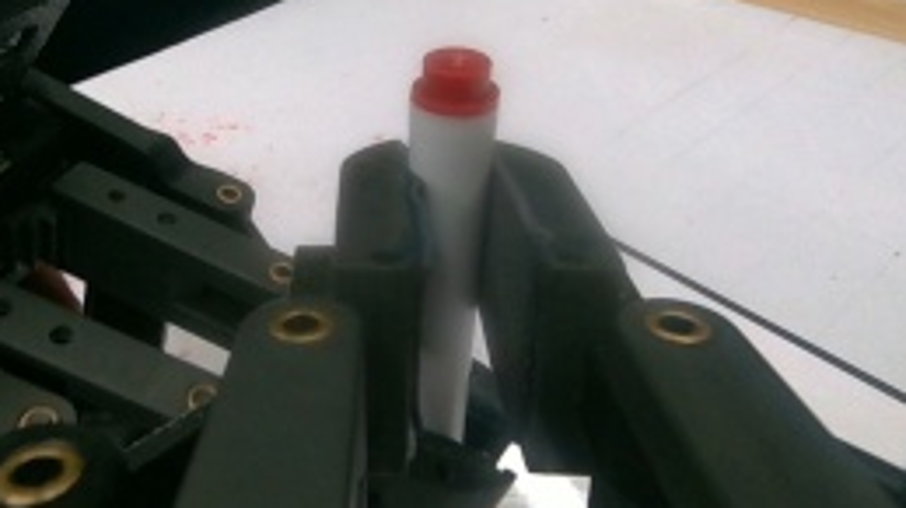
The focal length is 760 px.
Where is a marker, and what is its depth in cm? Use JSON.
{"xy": [453, 92], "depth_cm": 9.5}
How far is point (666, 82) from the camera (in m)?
0.378
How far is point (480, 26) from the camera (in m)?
0.457
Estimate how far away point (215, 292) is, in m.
0.129
